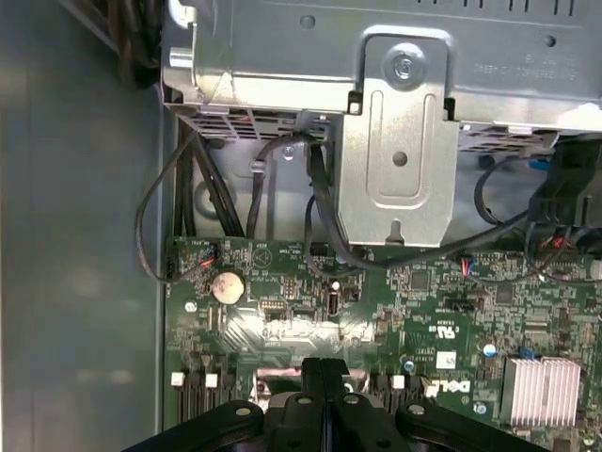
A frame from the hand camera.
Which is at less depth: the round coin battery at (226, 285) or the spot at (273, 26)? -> spot at (273, 26)
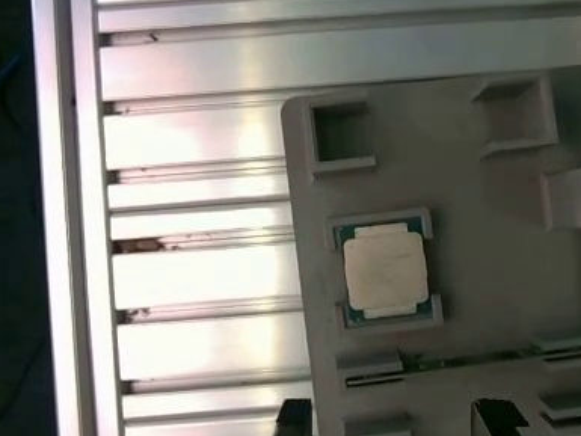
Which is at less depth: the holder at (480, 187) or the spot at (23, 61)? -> holder at (480, 187)
